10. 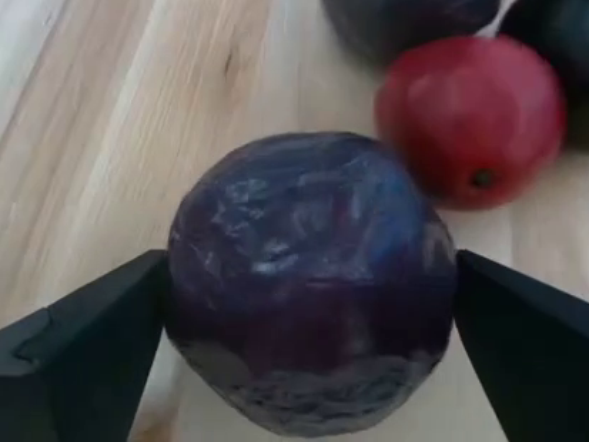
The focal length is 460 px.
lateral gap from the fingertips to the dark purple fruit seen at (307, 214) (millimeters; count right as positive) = -4
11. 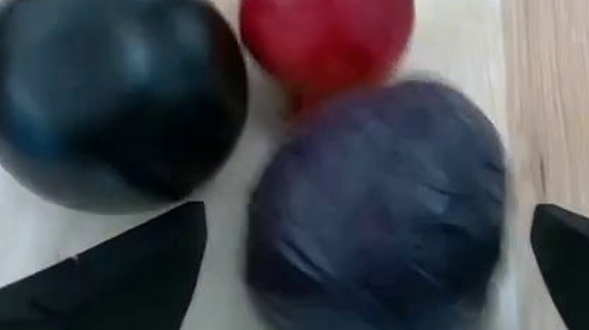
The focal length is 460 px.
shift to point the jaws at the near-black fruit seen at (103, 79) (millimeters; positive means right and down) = [-51, -38]
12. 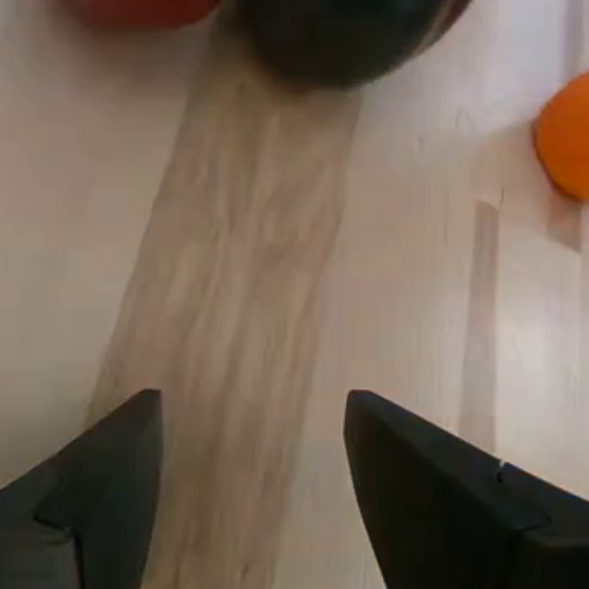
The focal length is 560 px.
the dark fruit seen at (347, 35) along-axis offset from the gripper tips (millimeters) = 52
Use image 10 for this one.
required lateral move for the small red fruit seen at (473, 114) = right
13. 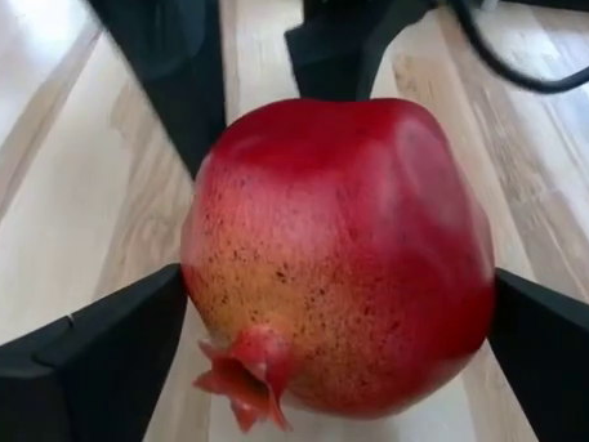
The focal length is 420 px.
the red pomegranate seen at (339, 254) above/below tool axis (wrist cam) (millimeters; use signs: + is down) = -21
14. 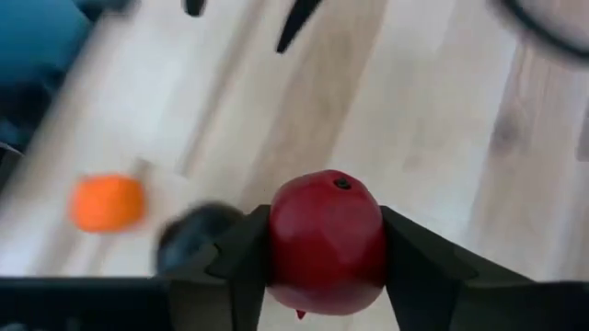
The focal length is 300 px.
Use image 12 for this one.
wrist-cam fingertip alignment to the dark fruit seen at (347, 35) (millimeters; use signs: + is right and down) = [22, -73]
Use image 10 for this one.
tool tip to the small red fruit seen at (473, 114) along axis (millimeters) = 12
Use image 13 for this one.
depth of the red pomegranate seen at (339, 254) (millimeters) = 78
